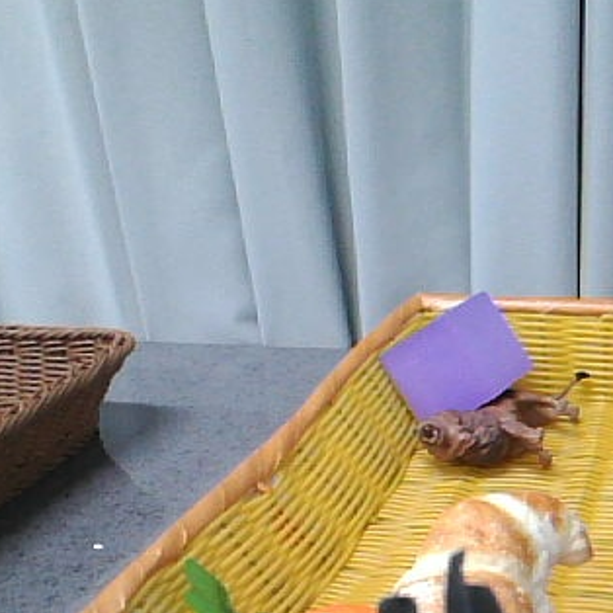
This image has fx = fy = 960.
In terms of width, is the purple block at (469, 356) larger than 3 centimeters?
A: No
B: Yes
B: Yes
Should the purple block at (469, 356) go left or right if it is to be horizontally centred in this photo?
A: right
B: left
B: left
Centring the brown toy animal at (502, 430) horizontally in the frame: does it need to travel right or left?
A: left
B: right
A: left
